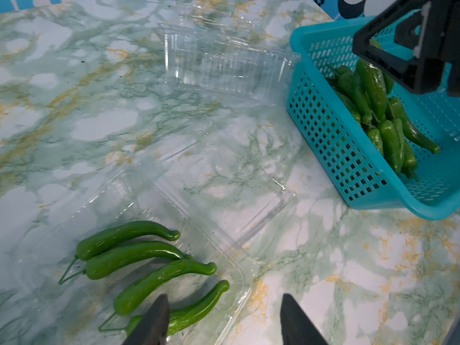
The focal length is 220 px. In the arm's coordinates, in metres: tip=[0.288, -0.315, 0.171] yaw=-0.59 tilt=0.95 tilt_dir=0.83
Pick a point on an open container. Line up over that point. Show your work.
Open container: pixel (221, 248)
Where the gripper would land: (190, 301)
Offset right in the image ~ 0.034 m
Offset up in the image ~ 0.052 m
Image right, in the arm's axes = (cos(yaw), sin(yaw)) = (cos(-0.59), sin(-0.59)) = (0.831, -0.556)
Image up, in the arm's axes = (-sin(yaw), cos(yaw)) = (0.556, 0.831)
Move = offset right * image right + offset up * image up = 0.034 * (0.831, -0.556) + 0.052 * (0.556, 0.831) = (0.057, 0.024) m
New position = tip + move = (0.288, -0.315) + (0.057, 0.024) = (0.345, -0.291) m
Length of the move = sqrt(0.057**2 + 0.024**2) = 0.062 m
Lined up before moving (within 0.02 m)? 0.062 >= 0.02, so no
